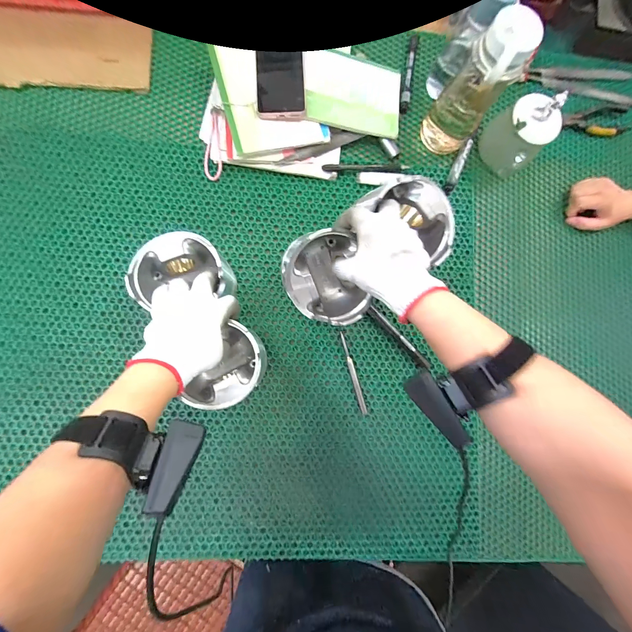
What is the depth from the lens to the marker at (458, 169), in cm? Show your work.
Opposite edges: (472, 136), (447, 195)
True size across the view ≈ 11.3 cm
Size in pixels = sqrt((472 - 447)^2 + (195 - 136)^2) = 64 px
Focal length ≈ 280 px
Distance = focal length * true size / size in pixels = 280 * 11.3 / 64 = 49.4 cm
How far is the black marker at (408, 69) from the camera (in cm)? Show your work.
Opposite edges: (413, 34), (402, 114)
True size across the view ≈ 14.4 cm
Size in pixels = sqrt((413 - 402)^2 + (114 - 34)^2) = 81 px
Distance = focal length * true size / size in pixels = 280 * 14.4 / 81 = 49.8 cm
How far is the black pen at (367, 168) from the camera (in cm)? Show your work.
Opposite edges: (322, 168), (402, 167)
True size across the view ≈ 13.8 cm
Size in pixels = sqrt((402 - 322)^2 + (168 - 167)^2) = 80 px
Distance = focal length * true size / size in pixels = 280 * 13.8 / 80 = 48.3 cm
